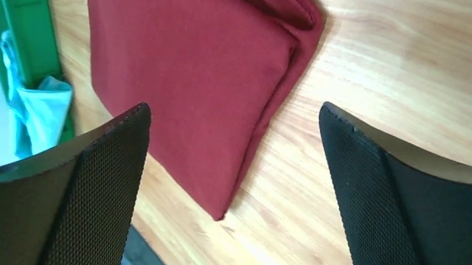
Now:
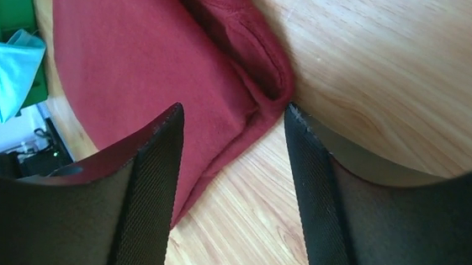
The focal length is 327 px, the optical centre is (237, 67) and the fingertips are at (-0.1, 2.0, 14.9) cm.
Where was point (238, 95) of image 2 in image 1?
[279, 39]
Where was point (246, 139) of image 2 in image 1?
[290, 79]
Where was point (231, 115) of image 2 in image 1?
[275, 60]
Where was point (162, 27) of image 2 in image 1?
[206, 6]
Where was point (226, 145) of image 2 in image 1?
[274, 89]
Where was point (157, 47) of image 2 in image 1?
[203, 27]
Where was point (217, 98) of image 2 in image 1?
[261, 51]
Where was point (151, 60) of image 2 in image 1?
[197, 42]
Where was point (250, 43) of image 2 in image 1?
out of view
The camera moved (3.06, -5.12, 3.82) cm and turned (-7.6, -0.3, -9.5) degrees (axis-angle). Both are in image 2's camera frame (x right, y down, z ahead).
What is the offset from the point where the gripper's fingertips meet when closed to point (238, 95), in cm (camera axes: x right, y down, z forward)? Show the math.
Match in image 1: (279, 39)
Lens distortion: small
Corrected for the turn = (279, 39) rotated by (7.6, 0.3, 9.5) degrees = (289, 2)
Disparity in y = 2 - 95 = -93 px
Pixels from centre = 2 - 67 = -65 px
Depth = (focal length · move down - pixels from centre · move ahead) / disparity = (327 · (-5.12) - (-65) · 3.82) / (-93) = (-1674.24 - (-248.3)) / (-93) = -1425.94 / (-93) = 15.3 cm
Right of the camera = (x - centre x) · depth / focal length = (238 - 237) · 15.3 / 327 = 0.0 cm
Down from the camera = (y - centre y) · depth / focal length = (95 - 67) · 15.3 / 327 = 1.3 cm
From the fingertips = (right, down, depth) - fingertips = (0.0, 1.3, 15.3) - (-0.1, 2.0, 14.9) = (0.1, -0.7, 0.4) cm
Is that point where the fingertips would close? maybe
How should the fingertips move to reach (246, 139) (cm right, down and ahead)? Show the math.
Match in image 1: (290, 79)
Lens distortion: small
Corrected for the turn = (290, 79) rotated by (7.6, 0.3, 9.5) degrees = (293, 44)
Disparity in y = 44 - 139 = -95 px
Pixels from centre = 44 - 67 = -23 px
Depth = (focal length · move down - pixels from centre · move ahead) / disparity = (327 · (-5.12) - (-23) · 3.82) / (-95) = (-1674.24 - (-87.86)) / (-95) = -1586.38 / (-95) = 16.7 cm
Right of the camera = (x - centre x) · depth / focal length = (246 - 237) · 16.7 / 327 = 0.5 cm
Down from the camera = (y - centre y) · depth / focal length = (139 - 67) · 16.7 / 327 = 3.7 cm
From the fingertips = (right, down, depth) - fingertips = (0.5, 3.7, 16.7) - (-0.1, 2.0, 14.9) = (0.6, 1.7, 1.8) cm
Is that point where the fingertips would close? no
